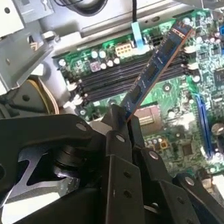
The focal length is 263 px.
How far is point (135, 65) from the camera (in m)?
0.324
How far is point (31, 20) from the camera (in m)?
0.266
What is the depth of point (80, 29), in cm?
32.4
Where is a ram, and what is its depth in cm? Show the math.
Pixel: (159, 67)
Opposite edges: (124, 107), (186, 25)
Apparent span = √((186 − 124)² + (107 − 25)²) = 103 px
Physical span ≈ 5.5 cm
Depth = focal length × physical span / apparent span = 263 × 5.5 / 103 = 14.0 cm
